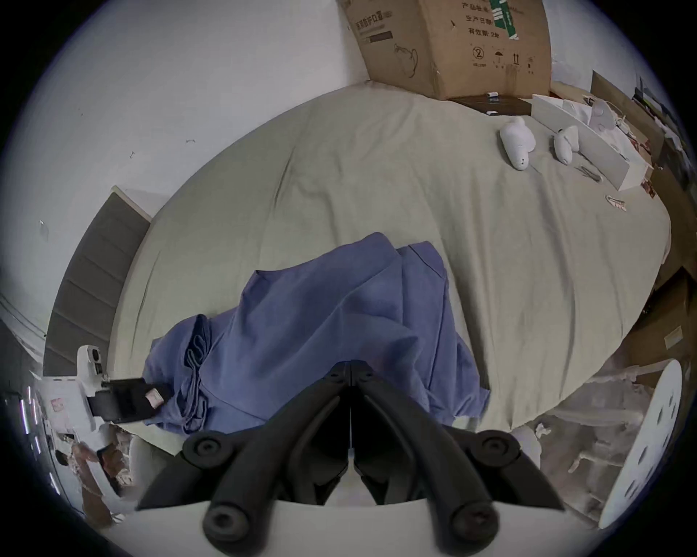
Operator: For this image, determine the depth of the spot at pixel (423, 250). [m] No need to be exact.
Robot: roughly 0.17 metres
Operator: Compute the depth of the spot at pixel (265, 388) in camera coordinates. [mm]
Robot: roughly 167 millimetres
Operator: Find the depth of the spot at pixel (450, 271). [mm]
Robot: roughly 168 millimetres
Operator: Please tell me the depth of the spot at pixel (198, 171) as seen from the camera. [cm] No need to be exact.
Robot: roughly 79 centimetres
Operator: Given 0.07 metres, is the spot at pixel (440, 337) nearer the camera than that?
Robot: no
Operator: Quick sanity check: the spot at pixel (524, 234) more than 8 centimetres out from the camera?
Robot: yes
